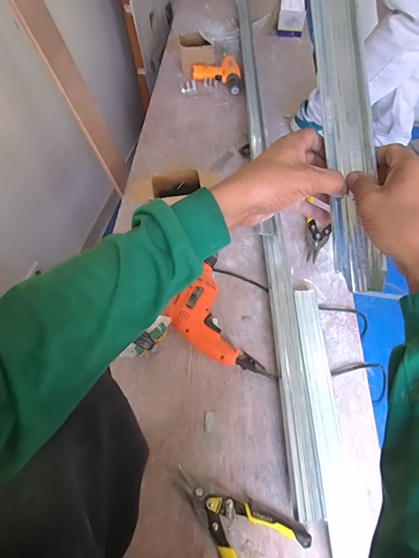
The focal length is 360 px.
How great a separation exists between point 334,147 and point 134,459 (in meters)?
0.429

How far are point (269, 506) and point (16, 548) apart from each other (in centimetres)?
44.0

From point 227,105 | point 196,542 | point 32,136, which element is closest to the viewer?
point 196,542

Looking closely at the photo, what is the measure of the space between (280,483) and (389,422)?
42.9 centimetres

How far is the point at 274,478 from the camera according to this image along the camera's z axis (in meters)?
0.659

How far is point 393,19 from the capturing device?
0.720 m

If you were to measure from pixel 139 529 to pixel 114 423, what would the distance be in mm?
349

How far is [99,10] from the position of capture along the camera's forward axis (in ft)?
4.602

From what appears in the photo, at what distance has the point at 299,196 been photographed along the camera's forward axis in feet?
1.148

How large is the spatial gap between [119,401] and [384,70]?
35.13 inches

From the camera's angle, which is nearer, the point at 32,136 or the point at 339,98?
the point at 339,98

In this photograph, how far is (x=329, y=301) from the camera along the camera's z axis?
0.821m

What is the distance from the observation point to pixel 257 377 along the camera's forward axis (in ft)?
2.440

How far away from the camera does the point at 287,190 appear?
1.104 ft

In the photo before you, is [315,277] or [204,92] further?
[204,92]

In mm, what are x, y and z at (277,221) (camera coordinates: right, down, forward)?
(172, -146, 881)

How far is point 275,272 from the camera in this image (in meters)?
0.847

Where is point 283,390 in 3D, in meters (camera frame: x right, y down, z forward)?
(0.144, 0.213, 0.704)

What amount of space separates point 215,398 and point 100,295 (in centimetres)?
50.0

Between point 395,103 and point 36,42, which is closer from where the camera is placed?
point 36,42

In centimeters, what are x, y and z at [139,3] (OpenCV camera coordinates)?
(-26.7, -105.5, 130.6)

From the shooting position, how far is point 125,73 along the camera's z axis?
64.87 inches

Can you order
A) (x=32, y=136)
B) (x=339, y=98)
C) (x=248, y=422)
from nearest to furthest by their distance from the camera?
(x=339, y=98), (x=248, y=422), (x=32, y=136)
